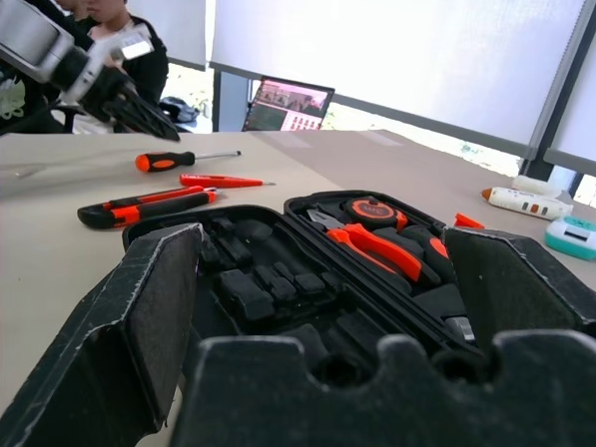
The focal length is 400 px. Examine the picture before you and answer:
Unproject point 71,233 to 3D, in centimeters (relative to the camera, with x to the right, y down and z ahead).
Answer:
(-19.9, 0.9, 34.4)

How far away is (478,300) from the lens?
0.085 meters

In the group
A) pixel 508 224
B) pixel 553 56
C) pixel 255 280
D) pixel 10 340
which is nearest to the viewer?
pixel 10 340

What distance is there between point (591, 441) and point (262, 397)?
0.112 feet

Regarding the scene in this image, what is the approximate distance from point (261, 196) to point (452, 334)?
29.4 cm

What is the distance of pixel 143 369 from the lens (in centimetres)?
6.1

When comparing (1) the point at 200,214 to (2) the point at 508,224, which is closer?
(1) the point at 200,214

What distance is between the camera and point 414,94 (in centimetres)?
98.1

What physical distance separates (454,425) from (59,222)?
396 mm

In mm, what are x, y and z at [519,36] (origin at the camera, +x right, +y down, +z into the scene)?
(462, -391, 821)

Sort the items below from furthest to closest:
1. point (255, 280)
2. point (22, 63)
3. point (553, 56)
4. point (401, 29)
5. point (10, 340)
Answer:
point (401, 29), point (553, 56), point (22, 63), point (255, 280), point (10, 340)

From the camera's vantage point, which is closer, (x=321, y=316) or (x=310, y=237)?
(x=321, y=316)

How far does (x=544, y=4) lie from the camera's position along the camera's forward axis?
0.784 m

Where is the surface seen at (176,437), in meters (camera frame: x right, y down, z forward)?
(-0.013, 0.023, 0.042)

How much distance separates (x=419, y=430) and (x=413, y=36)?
1.068 m

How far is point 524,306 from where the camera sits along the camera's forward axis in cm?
6.8

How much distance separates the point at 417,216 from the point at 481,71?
638 mm

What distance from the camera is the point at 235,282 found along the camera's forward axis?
0.893 ft

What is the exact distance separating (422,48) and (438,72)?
0.073 metres

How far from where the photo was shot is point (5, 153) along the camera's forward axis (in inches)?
19.91

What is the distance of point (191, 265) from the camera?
0.310ft

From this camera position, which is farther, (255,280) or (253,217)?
(253,217)

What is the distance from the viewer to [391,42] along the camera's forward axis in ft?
3.269
